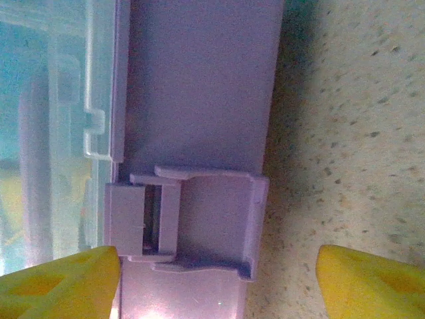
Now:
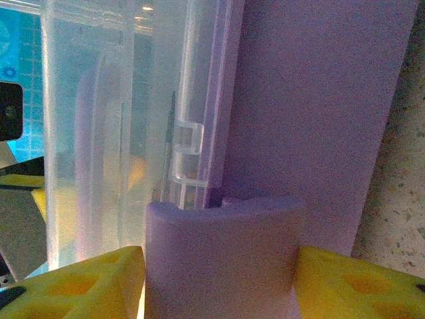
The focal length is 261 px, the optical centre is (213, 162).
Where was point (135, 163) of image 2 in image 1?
moved
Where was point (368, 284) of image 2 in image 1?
on the gripper
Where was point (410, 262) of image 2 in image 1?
[320, 199]
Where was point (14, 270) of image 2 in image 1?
out of view
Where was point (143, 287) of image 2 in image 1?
moved
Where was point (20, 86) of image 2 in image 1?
out of view
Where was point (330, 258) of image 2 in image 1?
on the gripper
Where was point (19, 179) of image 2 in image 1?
out of view
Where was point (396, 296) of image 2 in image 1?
on the gripper
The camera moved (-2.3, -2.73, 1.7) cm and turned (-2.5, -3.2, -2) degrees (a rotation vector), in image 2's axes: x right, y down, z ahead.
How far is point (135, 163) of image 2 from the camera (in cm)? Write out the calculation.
Same point in image 1: it moved, so can't triangulate
Depth by eye ≈ 9.2 cm
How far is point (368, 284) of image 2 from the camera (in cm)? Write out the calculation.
Same point in image 1: it moves with the camera, so can't triangulate
Depth by eye ≈ 7.0 cm
